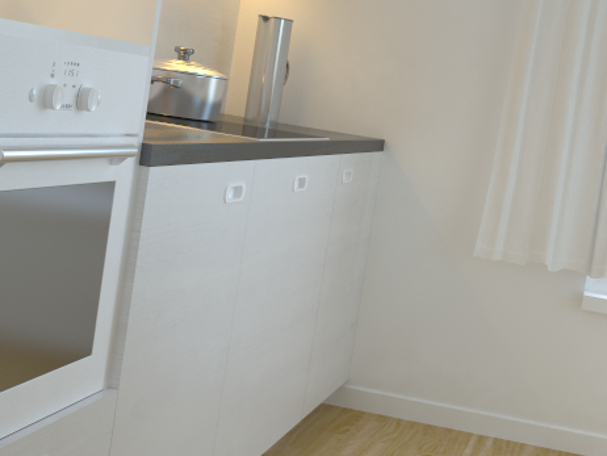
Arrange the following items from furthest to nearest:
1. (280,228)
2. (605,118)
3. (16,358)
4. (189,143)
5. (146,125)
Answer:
(605,118) → (280,228) → (146,125) → (189,143) → (16,358)

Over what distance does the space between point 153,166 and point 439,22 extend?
2042 millimetres

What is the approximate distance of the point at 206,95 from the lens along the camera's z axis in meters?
3.20

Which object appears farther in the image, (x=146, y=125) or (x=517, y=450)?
(x=517, y=450)

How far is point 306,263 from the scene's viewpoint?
3.28 meters

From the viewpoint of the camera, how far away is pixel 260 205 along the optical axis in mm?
2775

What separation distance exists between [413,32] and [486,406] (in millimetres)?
1314

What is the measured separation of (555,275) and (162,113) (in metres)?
1.49

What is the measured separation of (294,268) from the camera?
3.17m

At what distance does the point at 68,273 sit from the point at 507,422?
7.82 feet

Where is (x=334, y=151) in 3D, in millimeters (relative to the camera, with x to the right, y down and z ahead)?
(90, -220, 3361)

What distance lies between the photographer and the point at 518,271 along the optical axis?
3.92m

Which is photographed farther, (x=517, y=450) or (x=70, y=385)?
(x=517, y=450)

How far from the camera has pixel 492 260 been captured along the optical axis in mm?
3946

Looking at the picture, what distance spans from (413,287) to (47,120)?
7.93ft

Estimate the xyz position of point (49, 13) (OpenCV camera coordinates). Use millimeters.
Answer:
(-449, -382, 2110)

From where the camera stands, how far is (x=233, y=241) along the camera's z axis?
262 centimetres

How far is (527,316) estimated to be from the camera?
12.9ft

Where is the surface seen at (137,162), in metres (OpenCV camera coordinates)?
(-0.29, -0.12, 2.10)

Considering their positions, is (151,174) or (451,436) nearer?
(151,174)

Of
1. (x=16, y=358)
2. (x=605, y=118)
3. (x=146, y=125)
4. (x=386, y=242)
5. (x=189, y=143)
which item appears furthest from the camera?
(x=386, y=242)

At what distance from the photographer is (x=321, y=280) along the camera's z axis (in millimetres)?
3480

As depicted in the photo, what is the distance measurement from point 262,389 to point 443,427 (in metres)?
1.16
